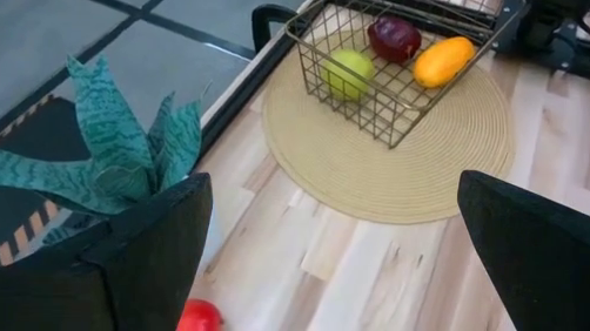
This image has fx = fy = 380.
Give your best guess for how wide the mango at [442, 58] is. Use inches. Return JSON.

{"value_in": 2.2}

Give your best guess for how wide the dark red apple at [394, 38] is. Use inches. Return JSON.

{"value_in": 3.3}

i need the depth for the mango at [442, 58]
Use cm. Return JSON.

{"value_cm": 56.9}

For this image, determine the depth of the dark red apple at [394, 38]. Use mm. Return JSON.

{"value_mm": 593}

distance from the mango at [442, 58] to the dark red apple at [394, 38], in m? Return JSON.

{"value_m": 0.079}

